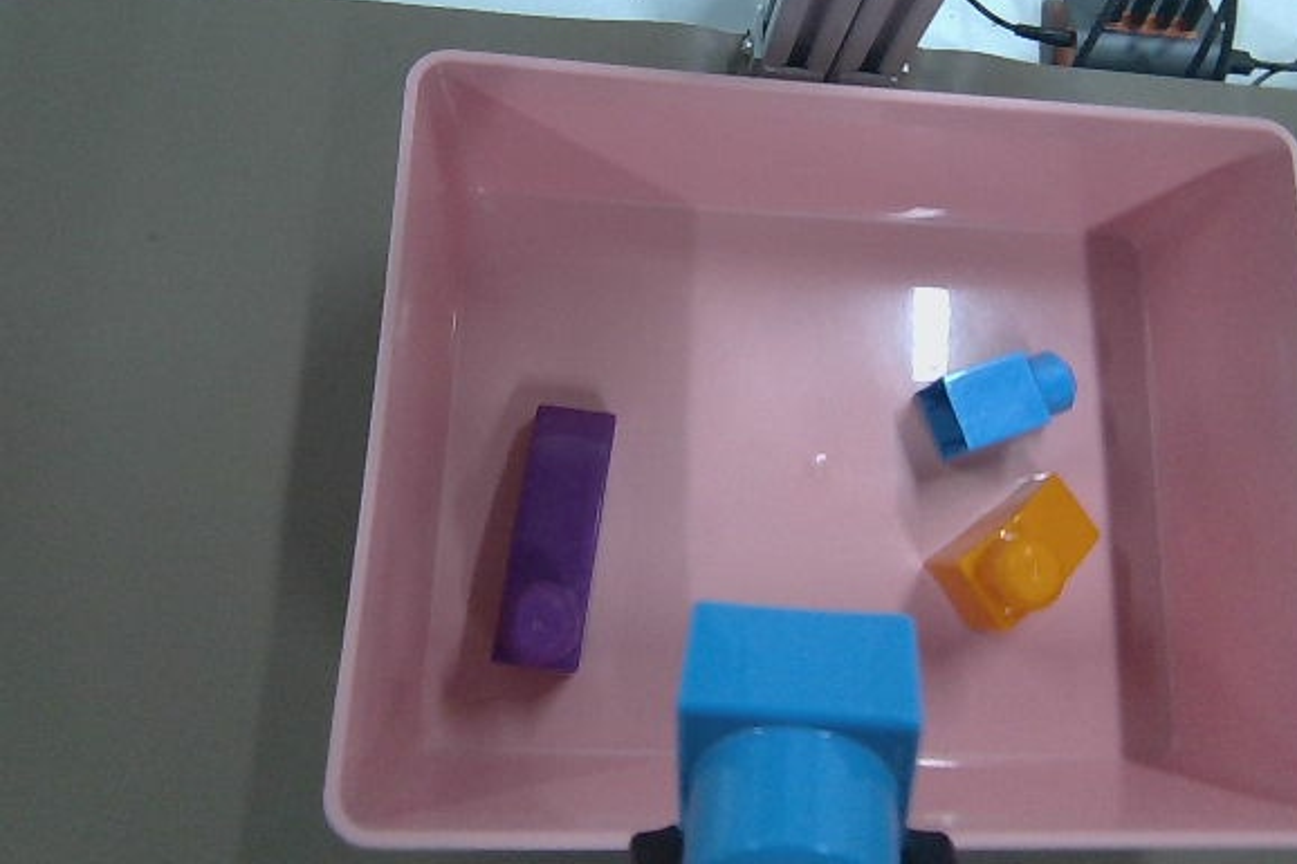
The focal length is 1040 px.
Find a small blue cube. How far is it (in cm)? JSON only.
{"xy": [1004, 398], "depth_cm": 42.0}
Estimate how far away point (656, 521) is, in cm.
42.4
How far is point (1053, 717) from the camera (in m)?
0.424
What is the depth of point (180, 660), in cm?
39.1
